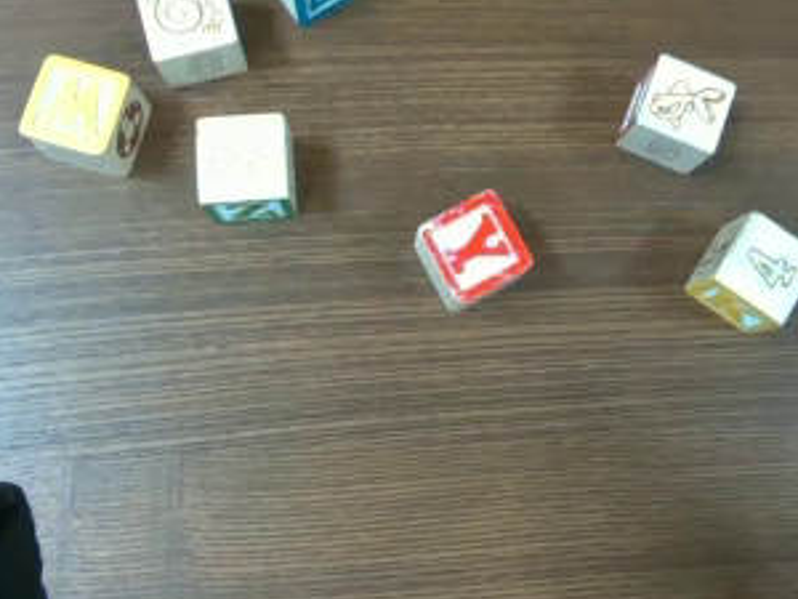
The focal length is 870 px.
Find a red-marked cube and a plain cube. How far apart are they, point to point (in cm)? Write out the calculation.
Red-marked cube: at (469, 243), depth ≈ 29.1 cm
Plain cube: at (682, 102), depth ≈ 31.0 cm
Gap across the image ≈ 9.2 cm
Depth gap = 31.0 - 29.1 = 1.9 cm
Total distance = √(gap across the image² + depth gap²) = √(9.2² + 1.9²) = 9.4 cm
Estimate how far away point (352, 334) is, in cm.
31.1
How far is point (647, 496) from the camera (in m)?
0.31
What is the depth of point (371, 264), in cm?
31.7
